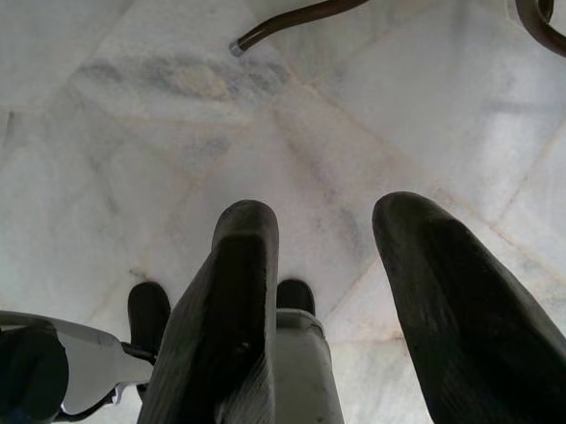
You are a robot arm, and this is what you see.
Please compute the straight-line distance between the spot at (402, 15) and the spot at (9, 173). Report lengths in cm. Just about 74 cm.
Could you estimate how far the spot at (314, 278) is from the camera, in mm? Looks like 634 mm.
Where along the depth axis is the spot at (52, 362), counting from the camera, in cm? The camera is 33 cm from the spot at (52, 362).
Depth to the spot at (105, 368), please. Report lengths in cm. Roughly 40 cm from the viewpoint.
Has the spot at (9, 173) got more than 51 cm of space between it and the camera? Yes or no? yes
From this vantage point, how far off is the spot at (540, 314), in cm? 6 cm.
